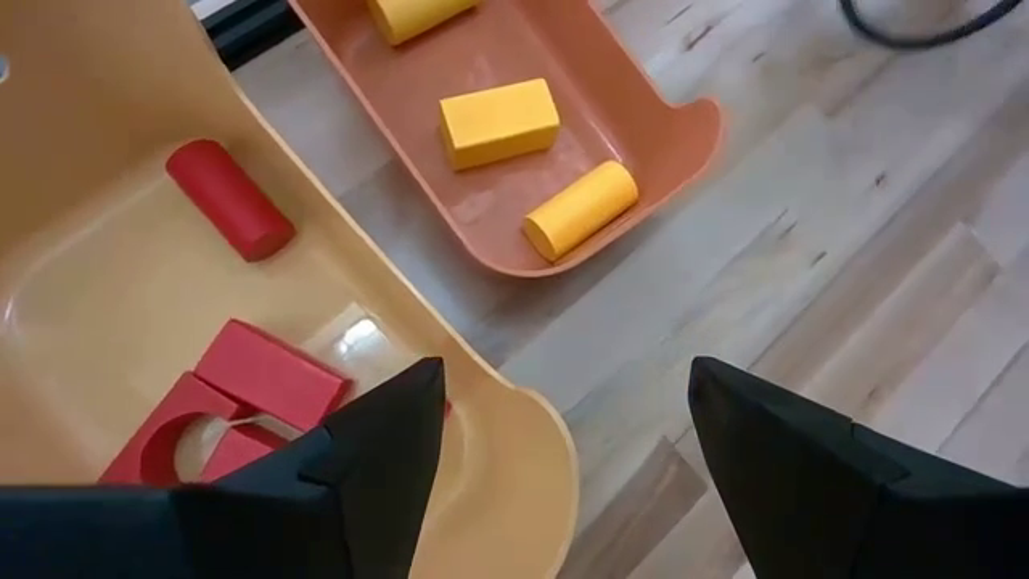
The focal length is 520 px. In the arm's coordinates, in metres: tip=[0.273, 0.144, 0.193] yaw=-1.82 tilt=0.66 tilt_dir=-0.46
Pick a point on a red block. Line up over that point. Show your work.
Red block: pixel (251, 364)
Spot straight below the gripper: (504, 417)
Offset right in the image ≈ -0.112 m
Offset up in the image ≈ 0.025 m
Image right, in the arm's axes = (cos(yaw), sin(yaw)) = (cos(-1.82), sin(-1.82)) = (-0.247, -0.969)
Image up, in the arm's axes = (-sin(yaw), cos(yaw)) = (0.969, -0.247)
Move = offset right * image right + offset up * image up = -0.112 * (-0.247, -0.969) + 0.025 * (0.969, -0.247) = (0.052, 0.102) m
Goal = tip + move = (0.273, 0.144) + (0.052, 0.102) = (0.325, 0.246) m
Length of the move = sqrt(0.052^2 + 0.102^2) = 0.114 m
Lined up already (within 0.02 m)? 0.114 >= 0.02, so no
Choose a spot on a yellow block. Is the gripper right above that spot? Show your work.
Yellow block: pixel (502, 121)
Spot straight below the gripper: (504, 417)
Offset right in the image ≈ 0.001 m
Offset up in the image ≈ 0.156 m
Image right, in the arm's axes = (cos(yaw), sin(yaw)) = (cos(-1.82), sin(-1.82)) = (-0.247, -0.969)
Image up, in the arm's axes = (-sin(yaw), cos(yaw)) = (0.969, -0.247)
Move = offset right * image right + offset up * image up = 0.001 * (-0.247, -0.969) + 0.156 * (0.969, -0.247) = (0.151, -0.040) m
Goal = tip + move = (0.273, 0.144) + (0.151, -0.040) = (0.424, 0.104) m
Length of the move = sqrt(0.151^2 + (-0.040)^2) = 0.156 m
Lined up (within 0.02 m)? 0.156 >= 0.02, so no
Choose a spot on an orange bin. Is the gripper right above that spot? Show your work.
Orange bin: pixel (126, 282)
Spot straight below the gripper: (504, 417)
Offset right in the image ≈ -0.187 m
Offset up in the image ≈ 0.069 m
Image right, in the arm's axes = (cos(yaw), sin(yaw)) = (cos(-1.82), sin(-1.82)) = (-0.247, -0.969)
Image up, in the arm's axes = (-sin(yaw), cos(yaw)) = (0.969, -0.247)
Move = offset right * image right + offset up * image up = -0.187 * (-0.247, -0.969) + 0.069 * (0.969, -0.247) = (0.113, 0.164) m
Goal = tip + move = (0.273, 0.144) + (0.113, 0.164) = (0.386, 0.308) m
Length of the move = sqrt(0.113^2 + 0.164^2) = 0.199 m
Lined up (within 0.02 m)? 0.199 >= 0.02, so no
